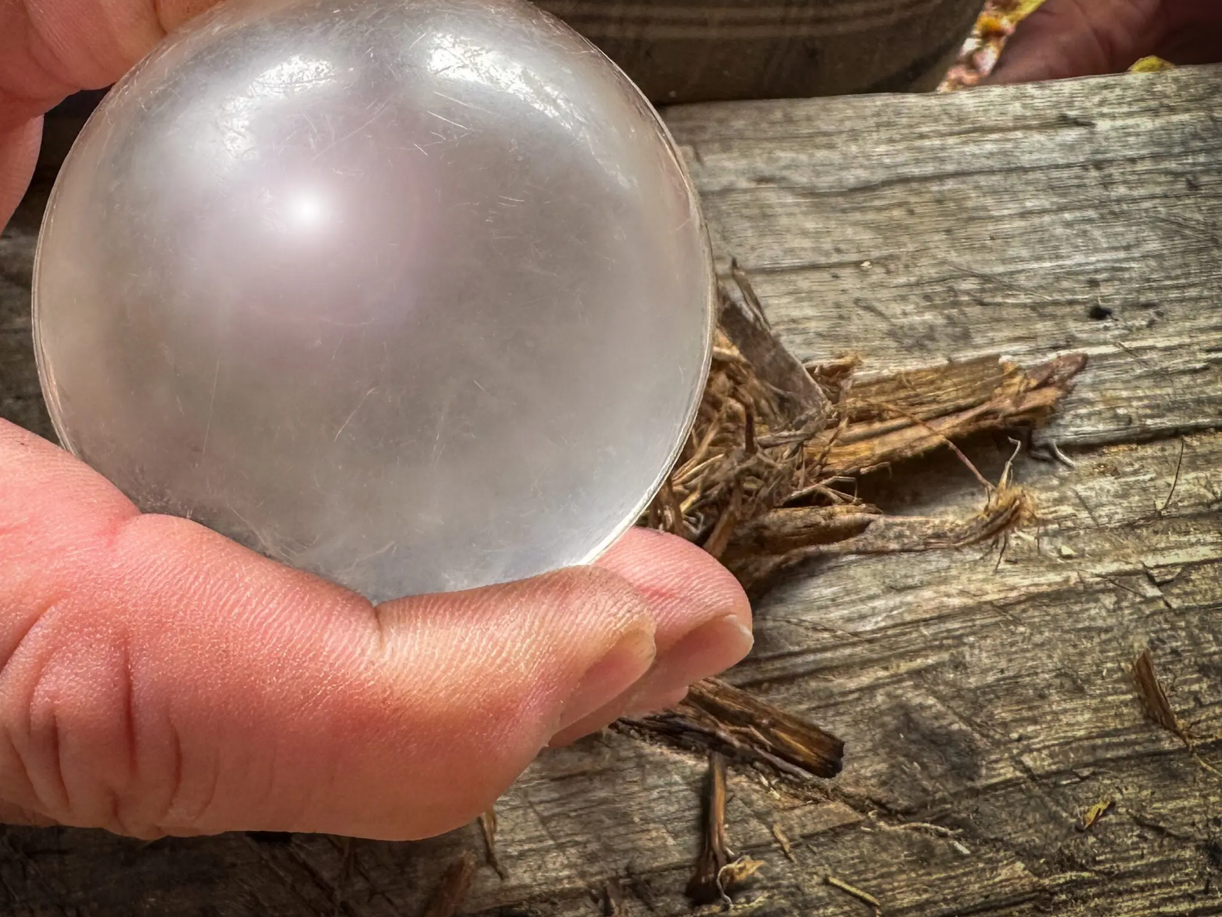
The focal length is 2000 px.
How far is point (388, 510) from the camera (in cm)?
18.9
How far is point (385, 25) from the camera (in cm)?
19.6
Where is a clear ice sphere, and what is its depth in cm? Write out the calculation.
Position in the image: (377, 283)
Edges: (46, 217), (703, 349)
Span in pixels = √((703 - 46)² + (349 - 217)²) = 670 px
Real span ≈ 6.4 cm
Distance = focal length · real span / span in pixels = 2000 · 6.4 / 670 = 19.1 cm
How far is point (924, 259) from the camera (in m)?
0.275
